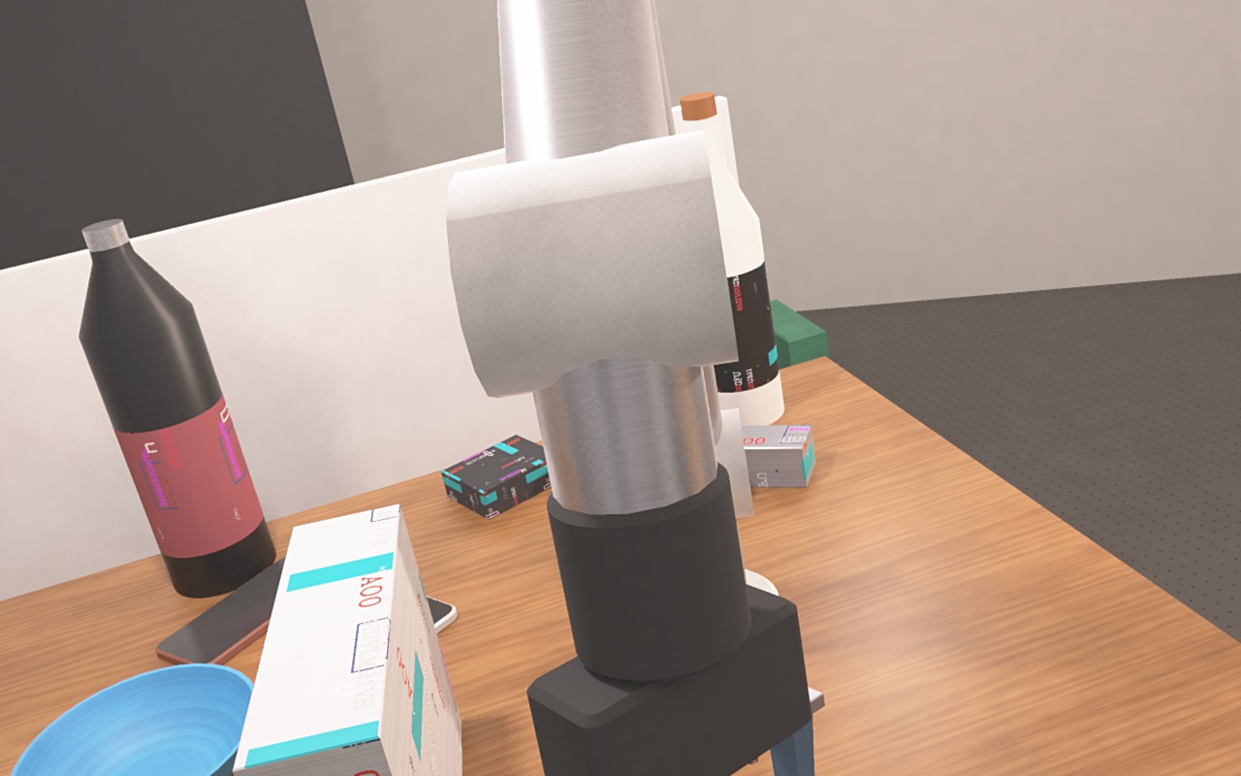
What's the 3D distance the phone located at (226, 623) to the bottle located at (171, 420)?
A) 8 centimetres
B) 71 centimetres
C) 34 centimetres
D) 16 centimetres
D

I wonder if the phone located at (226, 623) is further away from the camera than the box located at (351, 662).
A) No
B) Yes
B

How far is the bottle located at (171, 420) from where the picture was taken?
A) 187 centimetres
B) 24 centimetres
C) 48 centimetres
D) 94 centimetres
D

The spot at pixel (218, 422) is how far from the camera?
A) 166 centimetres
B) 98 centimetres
B

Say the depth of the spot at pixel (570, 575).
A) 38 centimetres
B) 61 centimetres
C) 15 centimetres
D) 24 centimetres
A

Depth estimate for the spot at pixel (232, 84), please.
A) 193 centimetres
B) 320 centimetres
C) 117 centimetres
A

